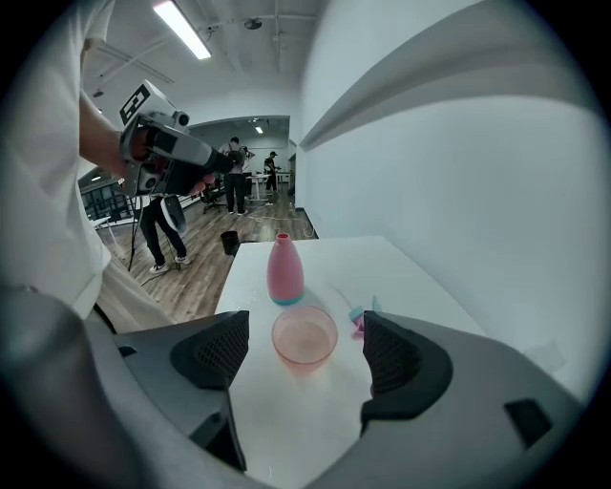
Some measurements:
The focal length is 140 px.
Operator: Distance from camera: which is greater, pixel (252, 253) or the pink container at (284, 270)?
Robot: pixel (252, 253)
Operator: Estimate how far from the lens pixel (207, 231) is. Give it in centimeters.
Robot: 244.9
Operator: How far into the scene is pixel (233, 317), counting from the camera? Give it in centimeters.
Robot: 7.4
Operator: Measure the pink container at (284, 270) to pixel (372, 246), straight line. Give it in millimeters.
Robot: 413
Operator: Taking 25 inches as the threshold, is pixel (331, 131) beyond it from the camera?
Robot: yes
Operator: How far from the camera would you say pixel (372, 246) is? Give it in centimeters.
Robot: 53.7
